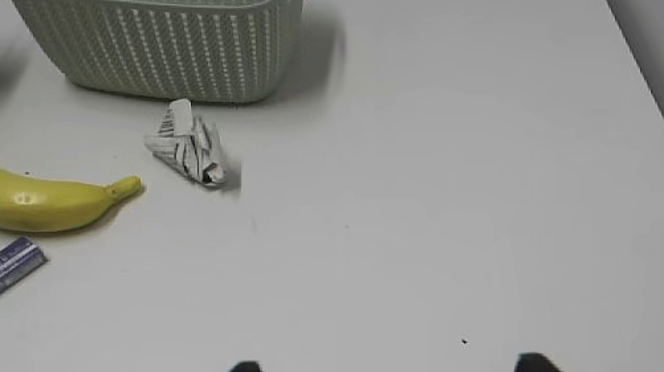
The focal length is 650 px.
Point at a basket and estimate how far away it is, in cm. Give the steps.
Location: (159, 40)
Edge pixels: (37, 42), (294, 42)
Size in the image = 294 − 37 = 257 px
Actual size ≈ 18.3 cm
Distance from the camera = focal length × actual size / size in the image = 650 × 18.3 / 257 = 46.3 cm
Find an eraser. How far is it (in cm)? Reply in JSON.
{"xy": [5, 270], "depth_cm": 39.1}
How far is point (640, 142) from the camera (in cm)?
49.7
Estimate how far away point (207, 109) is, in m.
0.503
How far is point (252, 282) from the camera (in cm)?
40.2
